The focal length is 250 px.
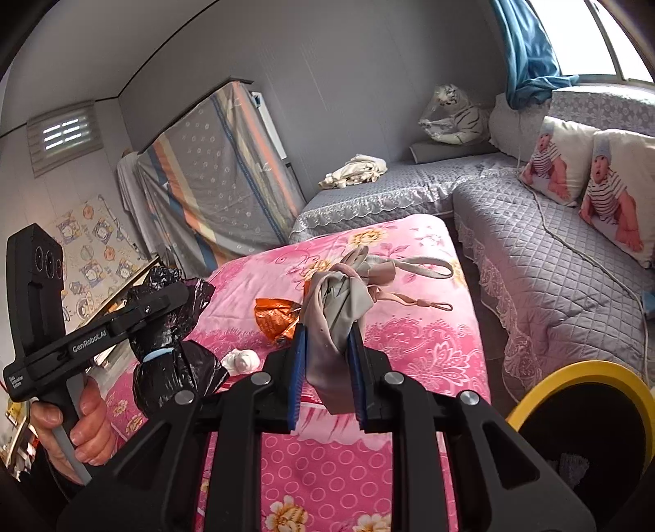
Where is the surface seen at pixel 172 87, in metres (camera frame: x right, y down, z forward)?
(-1.820, -2.087, 1.955)

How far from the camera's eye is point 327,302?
0.403 ft

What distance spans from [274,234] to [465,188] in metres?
1.575

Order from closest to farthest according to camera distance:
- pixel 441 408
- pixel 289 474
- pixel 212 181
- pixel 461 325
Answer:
pixel 441 408, pixel 289 474, pixel 461 325, pixel 212 181

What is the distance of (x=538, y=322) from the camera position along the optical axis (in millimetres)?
382

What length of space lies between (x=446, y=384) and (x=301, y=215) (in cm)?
142.7

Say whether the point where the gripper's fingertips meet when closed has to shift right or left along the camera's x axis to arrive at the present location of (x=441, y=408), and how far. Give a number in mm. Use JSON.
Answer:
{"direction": "right", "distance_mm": 38}

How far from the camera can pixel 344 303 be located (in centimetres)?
12.2

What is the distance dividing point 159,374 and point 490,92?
2609 millimetres

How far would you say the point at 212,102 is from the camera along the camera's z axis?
160.4 centimetres

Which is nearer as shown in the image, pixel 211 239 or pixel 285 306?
pixel 285 306

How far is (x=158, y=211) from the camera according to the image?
2329 mm

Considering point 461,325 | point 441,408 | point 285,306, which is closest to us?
point 441,408

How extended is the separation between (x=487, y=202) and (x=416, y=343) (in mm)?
809

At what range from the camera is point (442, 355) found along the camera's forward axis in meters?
0.259

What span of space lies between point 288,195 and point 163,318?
1.965 m

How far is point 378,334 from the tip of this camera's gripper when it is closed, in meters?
0.213

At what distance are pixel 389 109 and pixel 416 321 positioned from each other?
84.16 inches

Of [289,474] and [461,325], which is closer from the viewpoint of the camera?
[289,474]

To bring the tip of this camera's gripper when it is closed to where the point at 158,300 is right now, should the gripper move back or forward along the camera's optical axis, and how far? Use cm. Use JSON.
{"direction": "forward", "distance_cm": 3.0}

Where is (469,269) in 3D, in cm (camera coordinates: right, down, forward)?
(63.5, 1.7, 100.0)

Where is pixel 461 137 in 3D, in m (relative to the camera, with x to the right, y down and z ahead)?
(1.049, -1.003, 1.577)

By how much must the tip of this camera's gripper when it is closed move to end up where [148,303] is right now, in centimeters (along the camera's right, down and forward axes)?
(-13.4, -0.8, 2.2)

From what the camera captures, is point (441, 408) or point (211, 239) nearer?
point (441, 408)

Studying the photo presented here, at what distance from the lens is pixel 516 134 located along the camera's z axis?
1130 mm

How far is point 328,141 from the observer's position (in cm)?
212.3

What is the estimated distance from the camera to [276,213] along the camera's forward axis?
2.032 meters
